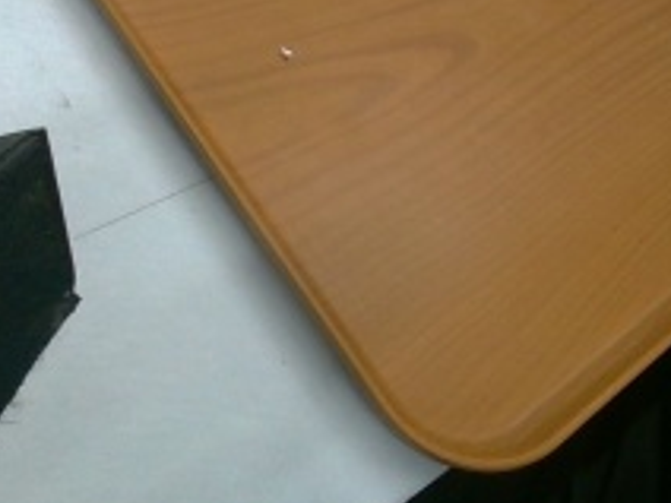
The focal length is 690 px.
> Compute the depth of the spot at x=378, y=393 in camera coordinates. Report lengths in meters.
0.18 m.
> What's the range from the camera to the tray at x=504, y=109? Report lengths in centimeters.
24 cm.
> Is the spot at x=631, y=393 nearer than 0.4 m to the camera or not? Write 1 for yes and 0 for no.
1
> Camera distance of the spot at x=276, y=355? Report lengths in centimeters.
19 cm.
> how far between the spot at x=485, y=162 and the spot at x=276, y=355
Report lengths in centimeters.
10 cm.
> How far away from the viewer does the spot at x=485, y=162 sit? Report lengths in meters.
0.22 m.
